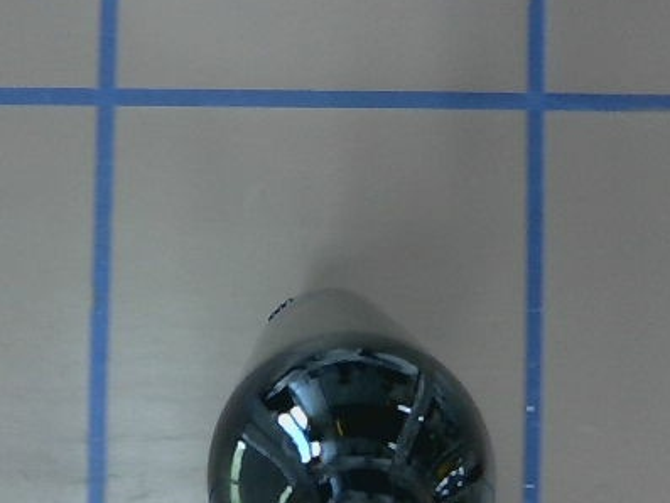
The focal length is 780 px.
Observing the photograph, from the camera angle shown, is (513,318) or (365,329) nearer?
(365,329)

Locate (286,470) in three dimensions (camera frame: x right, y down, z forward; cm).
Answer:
(-1.1, 5.0, 17.7)

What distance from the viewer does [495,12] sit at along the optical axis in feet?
1.47

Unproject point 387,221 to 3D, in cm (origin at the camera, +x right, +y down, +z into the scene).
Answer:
(2.9, -1.6, 44.0)

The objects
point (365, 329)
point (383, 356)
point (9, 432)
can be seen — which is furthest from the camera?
point (9, 432)

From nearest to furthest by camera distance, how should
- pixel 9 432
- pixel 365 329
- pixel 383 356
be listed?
pixel 383 356 → pixel 365 329 → pixel 9 432

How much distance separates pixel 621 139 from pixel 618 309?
96 millimetres

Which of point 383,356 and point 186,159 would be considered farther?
point 186,159

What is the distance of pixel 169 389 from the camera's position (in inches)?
16.90

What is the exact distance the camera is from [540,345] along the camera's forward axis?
442mm

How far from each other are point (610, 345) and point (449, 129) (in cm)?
15.2

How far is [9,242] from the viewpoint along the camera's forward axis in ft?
1.40

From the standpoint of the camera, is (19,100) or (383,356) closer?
(383,356)

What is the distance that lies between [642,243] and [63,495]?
1.158 ft

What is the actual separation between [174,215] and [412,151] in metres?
0.14

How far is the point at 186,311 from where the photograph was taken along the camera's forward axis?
0.43 m

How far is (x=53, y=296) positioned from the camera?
42.8 centimetres

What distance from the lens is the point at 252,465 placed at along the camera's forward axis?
0.601 ft

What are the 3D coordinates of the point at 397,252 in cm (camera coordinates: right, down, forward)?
(3.5, 0.1, 44.0)

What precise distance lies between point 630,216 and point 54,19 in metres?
0.34

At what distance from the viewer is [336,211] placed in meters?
0.44

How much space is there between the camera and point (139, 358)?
429 millimetres

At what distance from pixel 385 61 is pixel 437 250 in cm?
11.1
